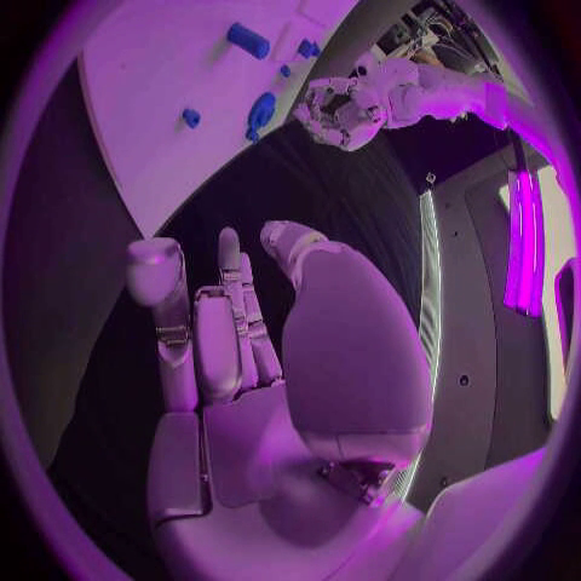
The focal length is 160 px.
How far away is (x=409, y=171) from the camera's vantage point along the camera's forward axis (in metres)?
1.933

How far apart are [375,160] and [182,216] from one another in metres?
1.744

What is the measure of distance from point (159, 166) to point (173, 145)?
23 mm

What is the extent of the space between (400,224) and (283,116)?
5.390ft

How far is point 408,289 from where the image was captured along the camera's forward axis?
1.407 m

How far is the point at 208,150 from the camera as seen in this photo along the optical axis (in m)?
0.184

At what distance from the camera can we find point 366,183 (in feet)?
3.537

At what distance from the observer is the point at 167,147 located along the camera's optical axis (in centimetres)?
11.4

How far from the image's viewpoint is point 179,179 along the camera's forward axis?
167mm

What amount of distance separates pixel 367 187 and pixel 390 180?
0.677m

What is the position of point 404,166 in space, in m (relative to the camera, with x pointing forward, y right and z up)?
(1.921, 1.922, 1.602)

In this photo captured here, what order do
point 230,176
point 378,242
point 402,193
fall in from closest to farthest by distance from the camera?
point 230,176 < point 378,242 < point 402,193

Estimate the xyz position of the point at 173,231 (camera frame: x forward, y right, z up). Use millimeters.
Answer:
(206, -173, 71)

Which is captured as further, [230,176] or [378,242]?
[378,242]

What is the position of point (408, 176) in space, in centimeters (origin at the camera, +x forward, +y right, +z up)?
(194.8, 198.9, 148.2)

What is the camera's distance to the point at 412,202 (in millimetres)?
1813

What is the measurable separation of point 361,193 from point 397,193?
0.951 m

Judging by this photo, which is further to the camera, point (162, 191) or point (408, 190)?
point (408, 190)

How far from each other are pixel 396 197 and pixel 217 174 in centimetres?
192.0

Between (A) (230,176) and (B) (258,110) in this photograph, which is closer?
(B) (258,110)

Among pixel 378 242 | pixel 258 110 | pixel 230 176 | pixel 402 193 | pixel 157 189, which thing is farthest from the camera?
pixel 402 193

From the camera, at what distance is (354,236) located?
2.999 ft

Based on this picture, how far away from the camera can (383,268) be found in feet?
3.645
